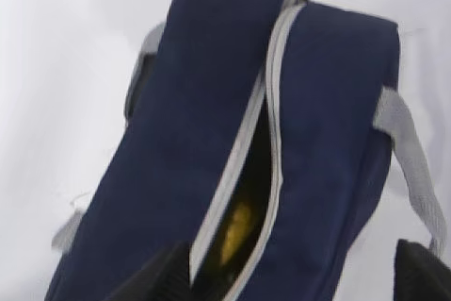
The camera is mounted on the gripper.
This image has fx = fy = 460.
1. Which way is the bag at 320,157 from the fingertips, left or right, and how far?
1.5 centimeters right
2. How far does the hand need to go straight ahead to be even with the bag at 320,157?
8.1 centimeters
